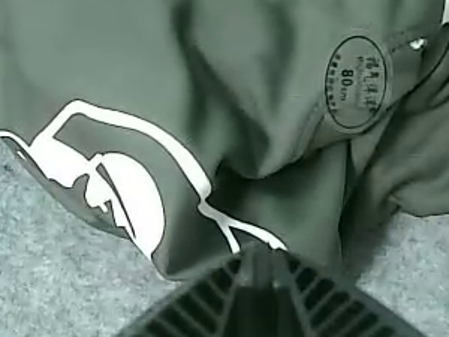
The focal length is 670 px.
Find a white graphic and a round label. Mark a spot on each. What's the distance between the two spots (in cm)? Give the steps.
White graphic: pixel (121, 186), depth ≈ 23.1 cm
Round label: pixel (358, 65), depth ≈ 22.9 cm
Difference across the image ≈ 9.1 cm
Depth difference = 23.1 − 22.9 = 0.2 cm
Total distance = √(difference across the image² + depth difference²) = √(9.1² + 0.2²) = 9.1 cm
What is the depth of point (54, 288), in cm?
31.6
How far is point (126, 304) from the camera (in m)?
0.307
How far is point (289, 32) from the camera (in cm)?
23.0
